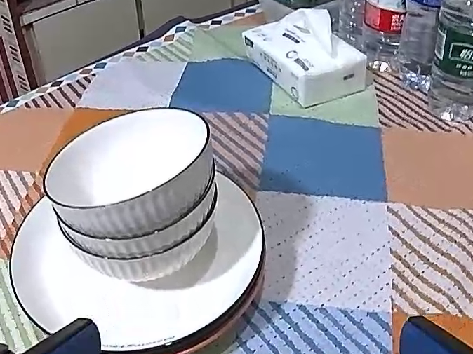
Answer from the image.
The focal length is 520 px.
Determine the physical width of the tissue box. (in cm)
9.1 centimeters

